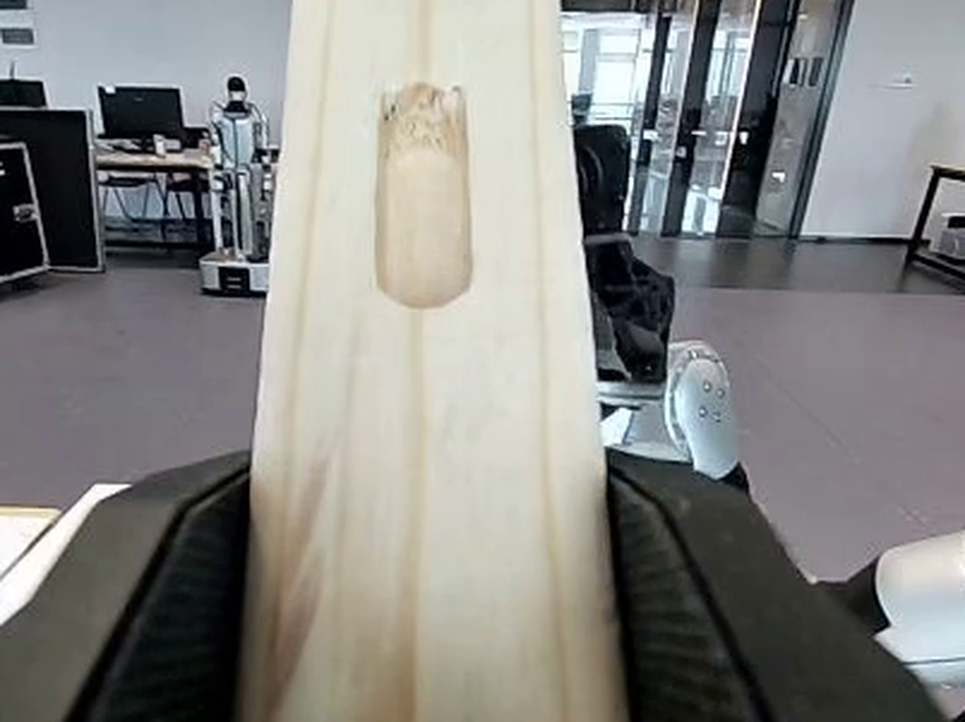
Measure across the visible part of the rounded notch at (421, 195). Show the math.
Physical size ~ 1.2 cm
Endpoints: (375, 195), (469, 195)
Size in pixels = 469 - 375 = 94 px
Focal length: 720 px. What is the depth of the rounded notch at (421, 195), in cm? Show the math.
Distance = focal length * physical size / size in pixels = 720 * 1.2 / 94 = 9.2 cm
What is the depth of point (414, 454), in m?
0.08
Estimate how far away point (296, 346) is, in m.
0.08
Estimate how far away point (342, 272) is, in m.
0.09
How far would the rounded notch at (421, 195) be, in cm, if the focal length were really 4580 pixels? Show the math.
Distance = focal length * physical size / size in pixels = 4580 * 1.2 / 94 = 58.5 cm
